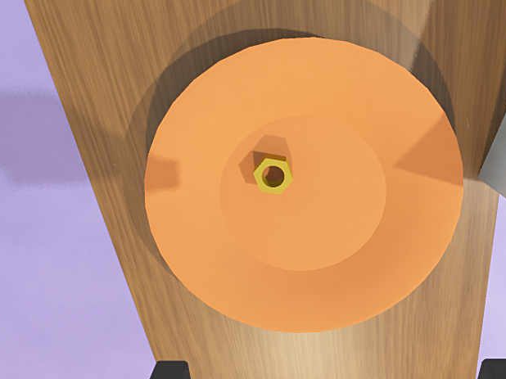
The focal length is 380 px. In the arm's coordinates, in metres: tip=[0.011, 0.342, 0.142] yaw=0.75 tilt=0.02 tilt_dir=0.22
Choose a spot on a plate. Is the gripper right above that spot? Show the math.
Plate: at (337, 201)
Where the gripper would land: (307, 195)
Error right in the image: about 0.018 m
Error up in the image: about -0.004 m
Image right, in the arm's axes = (cos(yaw), sin(yaw)) = (cos(0.75), sin(0.75)) = (0.732, 0.682)
Image up, in the arm's axes = (-sin(yaw), cos(yaw)) = (-0.682, 0.732)
Move = error right * image right + error up * image up = 0.018 * (0.732, 0.682) + (-0.004) * (-0.682, 0.732) = (0.016, 0.009) m
Goal = tip + move = (0.011, 0.342) + (0.016, 0.009) = (0.027, 0.351) m
Length of the move = sqrt(0.016^2 + 0.009^2) = 0.018 m
Lined up (within 0.02 m)? 0.018 < 0.02, so yes
